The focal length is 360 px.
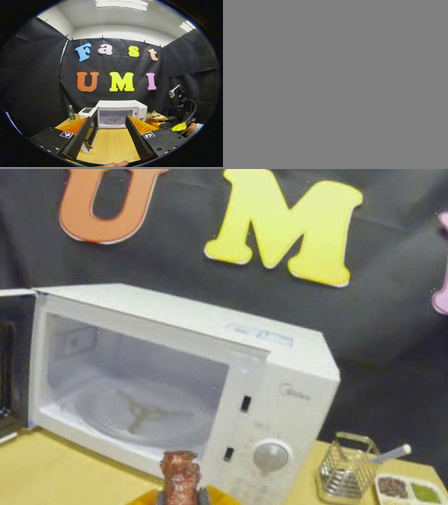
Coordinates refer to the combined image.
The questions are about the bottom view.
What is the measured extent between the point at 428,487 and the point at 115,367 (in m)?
0.72

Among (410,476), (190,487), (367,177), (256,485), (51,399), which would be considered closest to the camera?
(190,487)

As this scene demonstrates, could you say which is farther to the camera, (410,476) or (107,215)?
(107,215)

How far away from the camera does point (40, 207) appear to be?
2.710 feet

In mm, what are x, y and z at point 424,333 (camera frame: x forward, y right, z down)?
(754, 498, -17)

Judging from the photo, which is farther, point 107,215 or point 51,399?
point 107,215

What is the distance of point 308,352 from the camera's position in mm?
436

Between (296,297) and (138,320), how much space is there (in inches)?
19.92

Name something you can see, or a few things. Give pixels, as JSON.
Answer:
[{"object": "small wire basket", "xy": [346, 471]}, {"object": "glass turntable", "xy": [133, 413]}]

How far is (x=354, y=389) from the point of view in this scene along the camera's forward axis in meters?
0.81

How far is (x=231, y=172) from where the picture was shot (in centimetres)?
82.3

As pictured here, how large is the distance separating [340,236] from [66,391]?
0.72 meters

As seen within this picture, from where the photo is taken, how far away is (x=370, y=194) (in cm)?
75.6

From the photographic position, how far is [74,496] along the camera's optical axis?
0.38 meters

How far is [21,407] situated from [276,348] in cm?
39.2

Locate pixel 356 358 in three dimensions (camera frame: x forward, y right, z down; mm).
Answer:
(806, 326, 54)

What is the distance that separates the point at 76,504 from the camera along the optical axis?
36.2cm

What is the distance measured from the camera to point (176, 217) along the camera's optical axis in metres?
0.85
